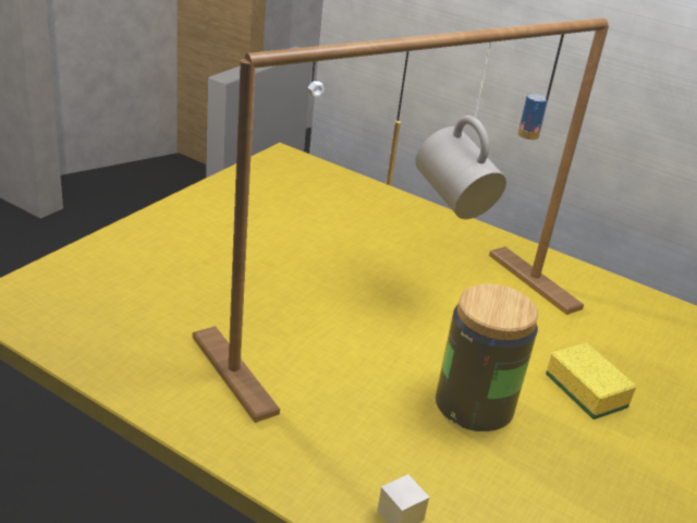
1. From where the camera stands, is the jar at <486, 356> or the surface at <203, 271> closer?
jar at <486, 356>
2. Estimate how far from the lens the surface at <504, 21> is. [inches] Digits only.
50.9
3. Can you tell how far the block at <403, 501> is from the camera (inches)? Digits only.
30.8
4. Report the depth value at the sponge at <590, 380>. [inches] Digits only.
37.8
